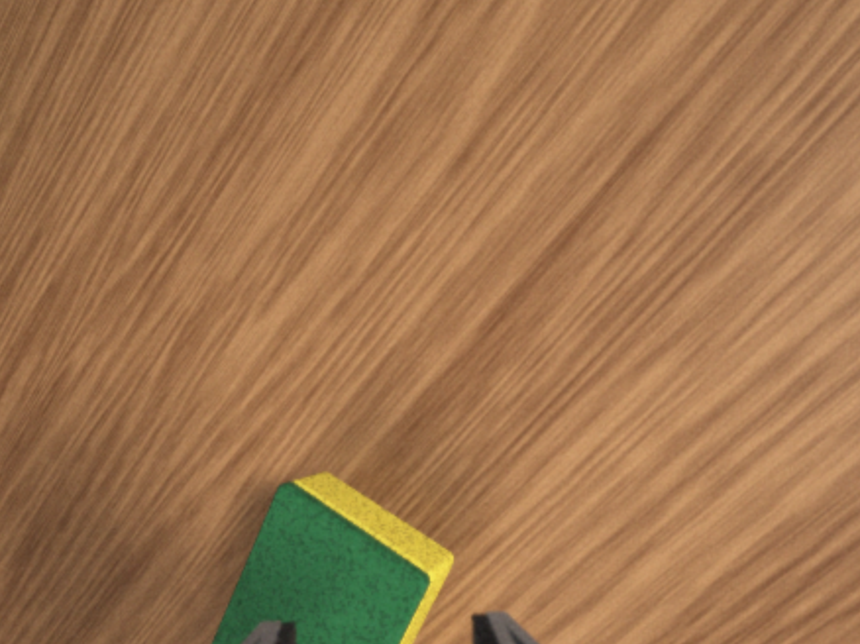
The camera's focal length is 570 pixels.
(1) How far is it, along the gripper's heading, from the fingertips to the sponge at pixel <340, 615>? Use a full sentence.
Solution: The remaining forward travel before the fingers are even with the sponge at pixel <340, 615> is 0.081 m.
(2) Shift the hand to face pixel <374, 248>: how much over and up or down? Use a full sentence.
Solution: Relative to where the gripper currently aims, pixel <374, 248> lies 0.001 m left and 0.078 m up.
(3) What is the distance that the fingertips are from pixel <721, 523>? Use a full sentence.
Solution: Measured at the fingertips, my distance to pixel <721, 523> is 0.116 m.
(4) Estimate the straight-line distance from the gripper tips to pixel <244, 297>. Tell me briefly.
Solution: Right now, pixel <244, 297> is 0.168 m from the gripper tips.
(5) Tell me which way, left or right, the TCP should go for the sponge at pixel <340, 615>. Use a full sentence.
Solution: Aligning the TCP with the sponge at pixel <340, 615> requires a shift to the left.
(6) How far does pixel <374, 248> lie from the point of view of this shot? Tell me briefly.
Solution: Pixel <374, 248> lies at roughly 0.206 m from the camera.
